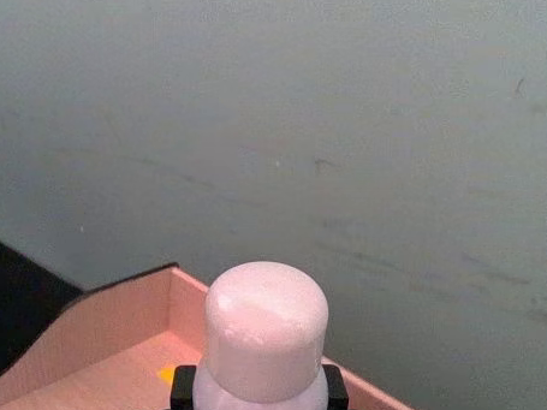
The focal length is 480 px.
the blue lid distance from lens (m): Blue lid not found
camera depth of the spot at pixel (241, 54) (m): 0.35
